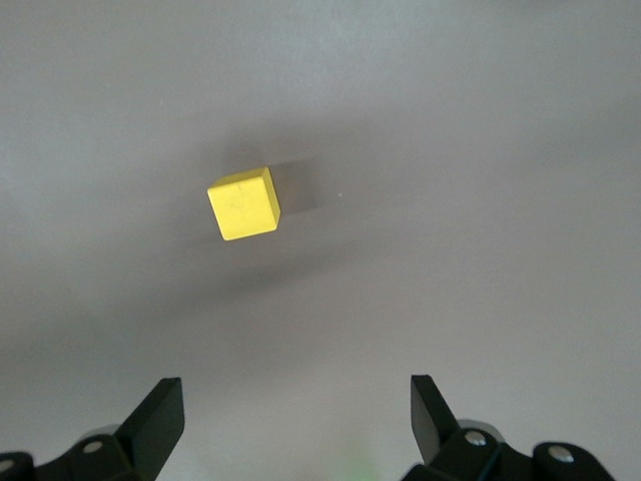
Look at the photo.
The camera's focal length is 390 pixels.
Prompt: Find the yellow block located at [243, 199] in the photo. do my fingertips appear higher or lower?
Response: Lower.

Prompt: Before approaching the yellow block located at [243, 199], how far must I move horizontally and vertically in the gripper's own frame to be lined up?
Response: 5.6 centimeters left and 7.6 centimeters up.

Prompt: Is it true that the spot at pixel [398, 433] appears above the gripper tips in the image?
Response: No.

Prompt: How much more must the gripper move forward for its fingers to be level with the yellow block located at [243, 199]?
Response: 18.2 centimeters.

